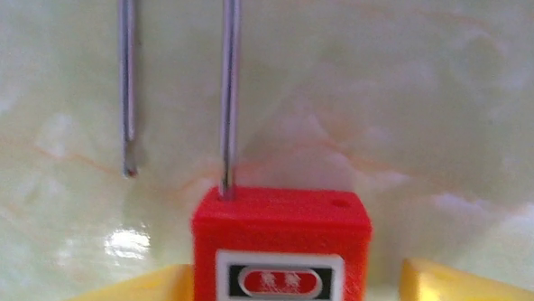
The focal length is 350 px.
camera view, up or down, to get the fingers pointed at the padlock up
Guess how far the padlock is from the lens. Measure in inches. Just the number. 2.9
